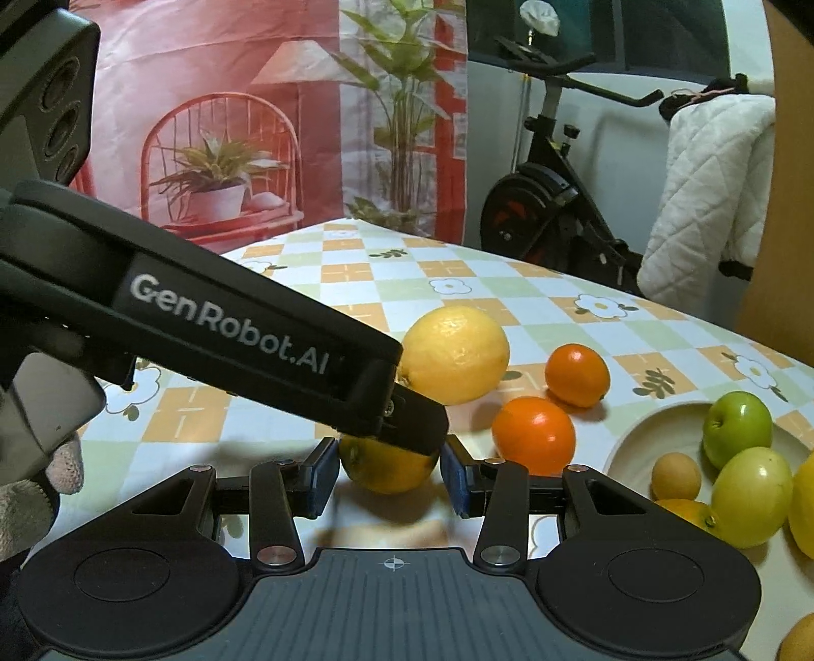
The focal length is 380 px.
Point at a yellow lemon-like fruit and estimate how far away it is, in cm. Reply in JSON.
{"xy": [456, 350], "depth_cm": 19.3}
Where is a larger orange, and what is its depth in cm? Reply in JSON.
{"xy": [532, 432], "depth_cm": 16.3}
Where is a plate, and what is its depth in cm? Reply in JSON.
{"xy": [674, 427], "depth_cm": 16.7}
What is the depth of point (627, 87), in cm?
86.4
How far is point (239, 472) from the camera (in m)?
0.177
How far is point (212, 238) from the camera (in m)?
0.872
